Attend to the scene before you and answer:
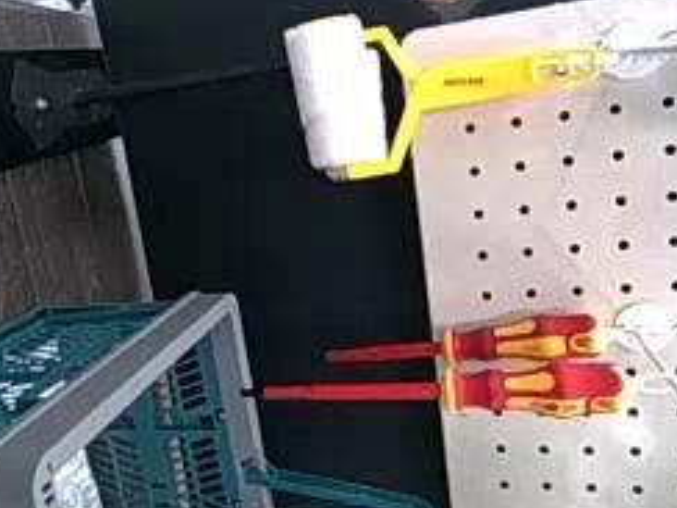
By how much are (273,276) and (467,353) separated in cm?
18.7

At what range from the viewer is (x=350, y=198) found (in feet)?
1.616

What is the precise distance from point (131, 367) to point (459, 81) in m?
0.230

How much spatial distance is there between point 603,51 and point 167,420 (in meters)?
0.372

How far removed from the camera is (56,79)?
1.436ft

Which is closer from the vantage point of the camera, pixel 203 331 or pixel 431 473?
pixel 203 331

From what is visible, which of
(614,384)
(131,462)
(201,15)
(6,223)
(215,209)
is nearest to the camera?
(614,384)

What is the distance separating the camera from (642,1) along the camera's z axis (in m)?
0.371

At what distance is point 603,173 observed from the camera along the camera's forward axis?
397mm

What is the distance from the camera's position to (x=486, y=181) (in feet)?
1.354

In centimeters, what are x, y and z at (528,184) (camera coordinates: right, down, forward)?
(12.4, -4.6, 40.8)

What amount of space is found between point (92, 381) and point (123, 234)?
281 millimetres

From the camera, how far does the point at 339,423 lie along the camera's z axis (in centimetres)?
54.5

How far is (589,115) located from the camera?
39.0cm

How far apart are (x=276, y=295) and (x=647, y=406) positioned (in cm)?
28.8

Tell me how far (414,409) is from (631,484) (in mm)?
162

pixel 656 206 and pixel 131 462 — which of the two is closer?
pixel 656 206

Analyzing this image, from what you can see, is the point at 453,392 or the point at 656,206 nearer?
the point at 453,392

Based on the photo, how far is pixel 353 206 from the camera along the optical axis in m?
0.494

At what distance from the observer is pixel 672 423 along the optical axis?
42.7cm

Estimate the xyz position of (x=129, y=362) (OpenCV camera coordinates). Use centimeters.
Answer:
(-10.5, 5.4, 29.3)

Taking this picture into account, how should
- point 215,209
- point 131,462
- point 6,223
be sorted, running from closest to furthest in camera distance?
1. point 6,223
2. point 131,462
3. point 215,209

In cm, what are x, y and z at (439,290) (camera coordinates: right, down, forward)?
(7.0, 2.5, 43.7)
